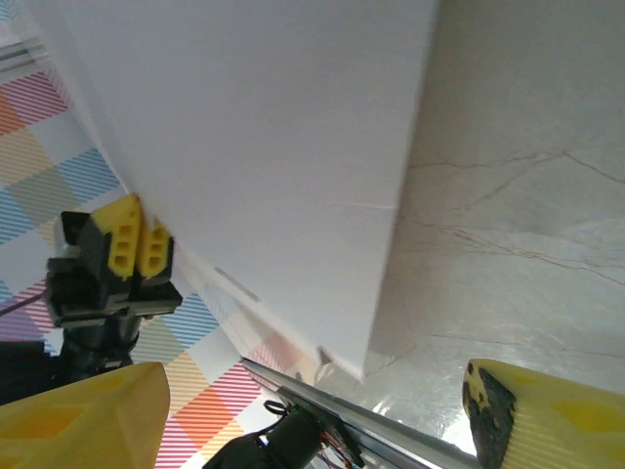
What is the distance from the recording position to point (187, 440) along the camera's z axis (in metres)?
0.743

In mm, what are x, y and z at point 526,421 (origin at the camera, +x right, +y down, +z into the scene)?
(39, 33, 68)

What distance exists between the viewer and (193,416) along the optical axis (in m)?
0.754

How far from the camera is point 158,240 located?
0.311 metres

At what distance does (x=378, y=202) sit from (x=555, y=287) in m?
0.073

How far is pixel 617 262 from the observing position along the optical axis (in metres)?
0.103

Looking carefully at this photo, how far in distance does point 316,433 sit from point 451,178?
1.500 ft

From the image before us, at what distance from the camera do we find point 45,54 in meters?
0.570

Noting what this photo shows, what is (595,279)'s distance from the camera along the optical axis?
11.0cm

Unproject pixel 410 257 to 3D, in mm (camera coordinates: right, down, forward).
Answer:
(46, 10, 172)

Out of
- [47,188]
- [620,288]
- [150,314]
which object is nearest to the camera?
[620,288]

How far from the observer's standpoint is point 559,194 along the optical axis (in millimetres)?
105

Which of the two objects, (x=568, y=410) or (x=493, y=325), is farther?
(x=493, y=325)

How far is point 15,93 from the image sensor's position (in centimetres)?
71.5

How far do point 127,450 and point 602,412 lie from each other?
9.0cm

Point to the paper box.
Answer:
(264, 147)

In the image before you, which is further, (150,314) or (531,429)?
(150,314)
